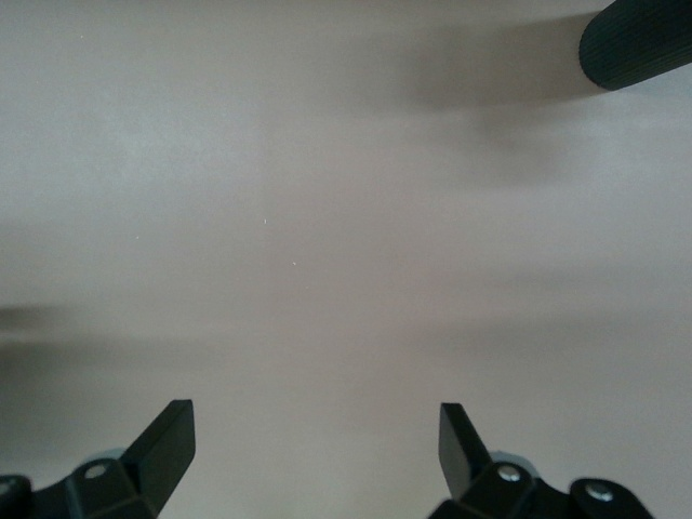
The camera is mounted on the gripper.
Prompt: Robot, is the black cylinder under 65 cm from your finger tips? (Y/N)
Response: Y

